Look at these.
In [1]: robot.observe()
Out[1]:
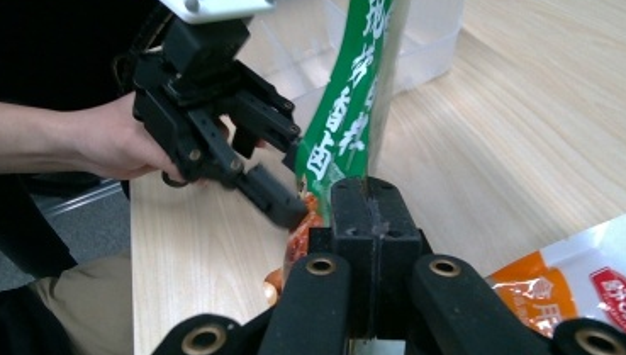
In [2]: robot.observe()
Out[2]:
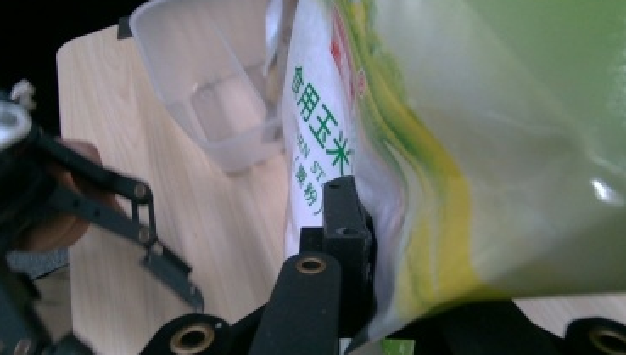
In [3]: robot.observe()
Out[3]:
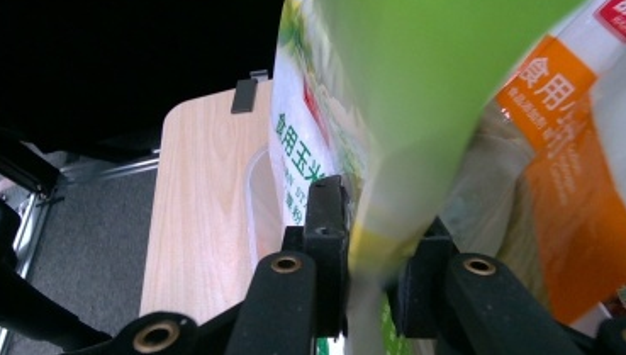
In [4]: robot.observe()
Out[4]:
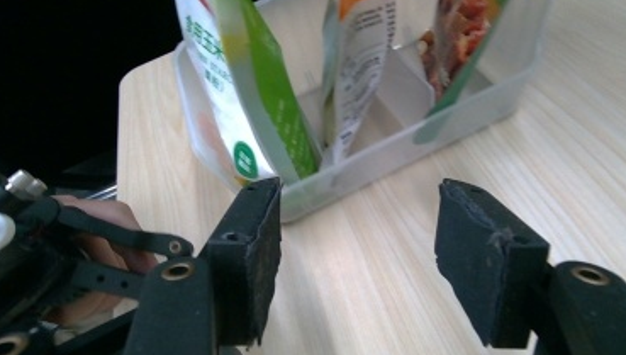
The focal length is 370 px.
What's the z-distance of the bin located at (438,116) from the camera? 23.4 cm
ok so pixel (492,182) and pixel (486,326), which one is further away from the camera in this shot Pixel (492,182)
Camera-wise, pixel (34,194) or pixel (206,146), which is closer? Pixel (34,194)
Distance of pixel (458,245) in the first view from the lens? 25.9 cm
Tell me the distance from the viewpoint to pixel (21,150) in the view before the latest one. 113.6 cm
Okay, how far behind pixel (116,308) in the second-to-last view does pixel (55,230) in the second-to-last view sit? 18.1 cm
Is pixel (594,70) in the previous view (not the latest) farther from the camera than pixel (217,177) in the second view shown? No
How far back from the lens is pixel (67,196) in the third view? 122.8 cm
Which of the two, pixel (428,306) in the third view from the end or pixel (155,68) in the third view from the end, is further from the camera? Pixel (155,68) in the third view from the end
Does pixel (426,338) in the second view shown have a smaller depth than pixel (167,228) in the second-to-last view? Yes
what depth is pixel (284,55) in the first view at 43.1 cm
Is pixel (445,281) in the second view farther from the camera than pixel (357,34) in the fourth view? No
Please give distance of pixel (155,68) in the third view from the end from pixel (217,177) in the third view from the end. 10.1 cm
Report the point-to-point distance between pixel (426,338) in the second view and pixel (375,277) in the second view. 1.8 cm
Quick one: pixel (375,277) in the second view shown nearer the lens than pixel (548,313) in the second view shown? Yes
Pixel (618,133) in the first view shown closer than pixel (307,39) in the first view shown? Yes
